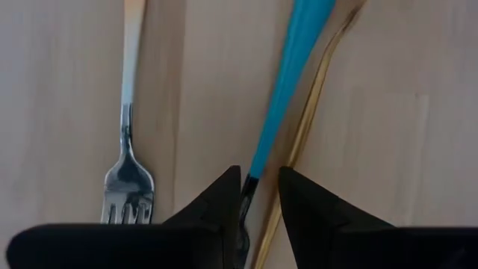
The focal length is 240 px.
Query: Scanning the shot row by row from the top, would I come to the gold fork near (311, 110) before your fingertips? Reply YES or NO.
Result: YES
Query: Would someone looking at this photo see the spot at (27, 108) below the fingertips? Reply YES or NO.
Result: NO
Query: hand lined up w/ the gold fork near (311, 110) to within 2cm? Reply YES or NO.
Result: NO
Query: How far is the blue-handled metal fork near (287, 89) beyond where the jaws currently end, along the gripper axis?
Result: 3.5cm
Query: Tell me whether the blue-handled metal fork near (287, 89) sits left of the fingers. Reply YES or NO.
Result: NO
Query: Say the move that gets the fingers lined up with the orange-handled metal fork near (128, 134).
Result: Left by 6.9cm, up by 1.3cm
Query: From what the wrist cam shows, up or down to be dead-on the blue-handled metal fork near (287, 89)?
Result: Up
